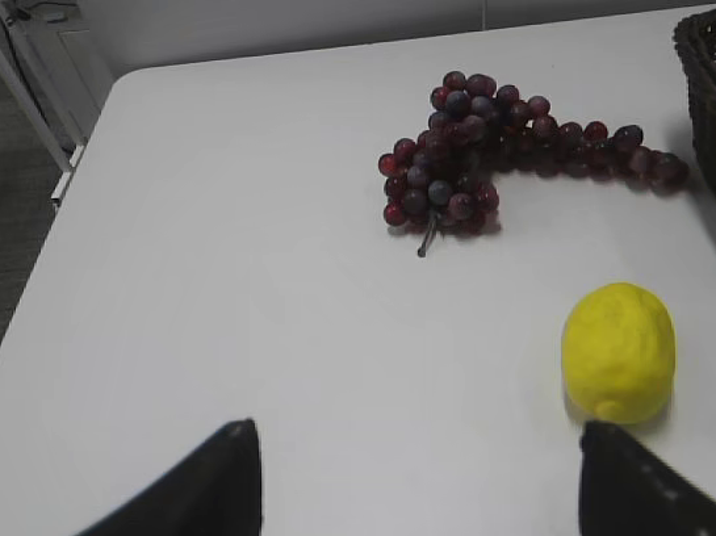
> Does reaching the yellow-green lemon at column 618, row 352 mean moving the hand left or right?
right
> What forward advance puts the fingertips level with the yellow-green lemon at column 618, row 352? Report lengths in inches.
8.0
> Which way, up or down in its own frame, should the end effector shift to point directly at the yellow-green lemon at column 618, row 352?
down
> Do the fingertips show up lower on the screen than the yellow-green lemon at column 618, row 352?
yes
